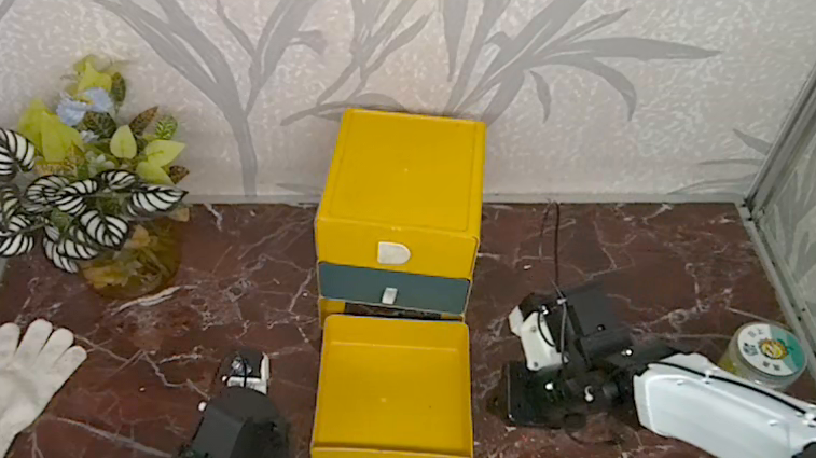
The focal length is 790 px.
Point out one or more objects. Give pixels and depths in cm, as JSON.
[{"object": "artificial potted plant", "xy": [90, 182], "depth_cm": 87.9}, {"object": "white work glove", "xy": [28, 365], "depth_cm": 103.6}]
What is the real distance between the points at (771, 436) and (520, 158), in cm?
74.0
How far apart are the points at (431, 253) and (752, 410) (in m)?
0.409
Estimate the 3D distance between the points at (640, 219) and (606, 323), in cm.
51.7
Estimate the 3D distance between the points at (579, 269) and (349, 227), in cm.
41.8
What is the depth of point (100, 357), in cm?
105.4
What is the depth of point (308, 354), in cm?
105.4
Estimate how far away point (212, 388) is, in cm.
102.1
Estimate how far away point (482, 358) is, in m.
1.053
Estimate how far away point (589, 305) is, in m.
0.757
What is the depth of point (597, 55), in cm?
108.5
